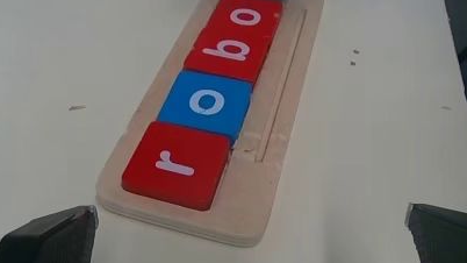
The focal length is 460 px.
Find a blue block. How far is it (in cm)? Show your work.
Pixel: (205, 101)
Edge pixels: (169, 91), (245, 114)
Span in pixels = sqrt((245 - 169)^2 + (114 - 91)^2) = 79 px
Physical span ≈ 3.2 cm
Depth = focal length * physical span / span in pixels = 460 * 3.2 / 79 = 18.6 cm
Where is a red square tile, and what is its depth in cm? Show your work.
Pixel: (175, 165)
Edge pixels: (135, 152), (221, 176)
Span in pixels = sqrt((221 - 135)^2 + (176 - 152)^2) = 89 px
Physical span ≈ 3.2 cm
Depth = focal length * physical span / span in pixels = 460 * 3.2 / 89 = 16.5 cm
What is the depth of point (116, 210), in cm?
16.0
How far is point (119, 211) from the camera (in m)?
0.160
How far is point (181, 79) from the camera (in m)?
0.191
